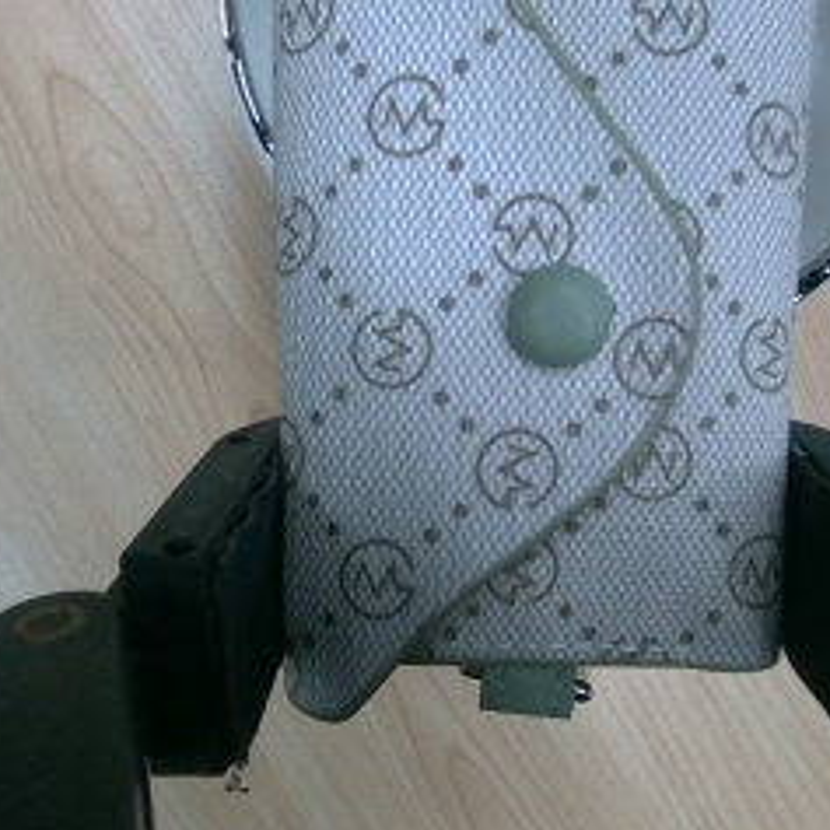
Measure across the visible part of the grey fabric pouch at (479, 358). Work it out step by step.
Physical size ≈ 5.3 cm
Edge pixels: (285, 358), (786, 358)
Size in the image = 786 - 285 = 501 px
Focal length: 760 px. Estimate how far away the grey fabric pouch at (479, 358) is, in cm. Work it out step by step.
Distance = focal length · physical size / size in the image = 760 · 5.3 / 501 = 8.0 cm
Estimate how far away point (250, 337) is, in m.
0.205
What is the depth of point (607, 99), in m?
0.076
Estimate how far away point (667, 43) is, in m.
0.076
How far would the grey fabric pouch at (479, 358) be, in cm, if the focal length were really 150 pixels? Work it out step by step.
Distance = focal length · physical size / size in the image = 150 · 5.3 / 501 = 1.6 cm
